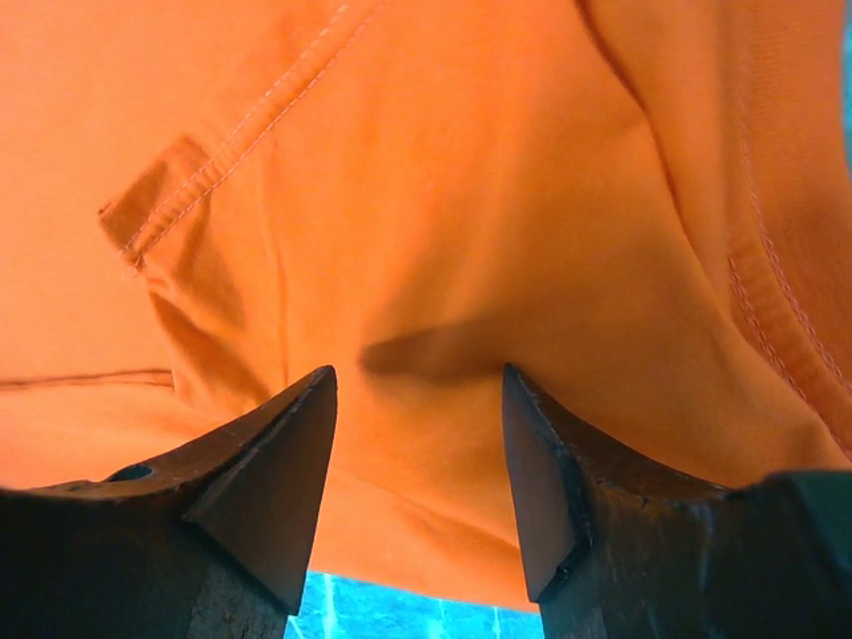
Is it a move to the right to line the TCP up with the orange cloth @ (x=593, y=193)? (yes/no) Yes.
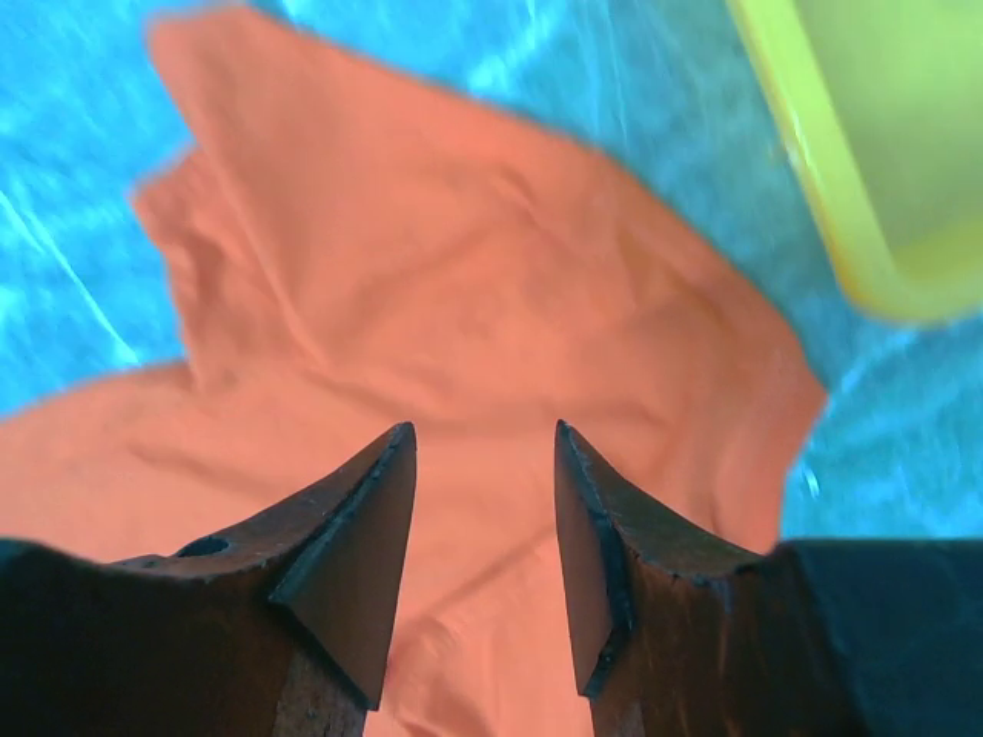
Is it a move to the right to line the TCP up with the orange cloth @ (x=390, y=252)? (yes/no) No.
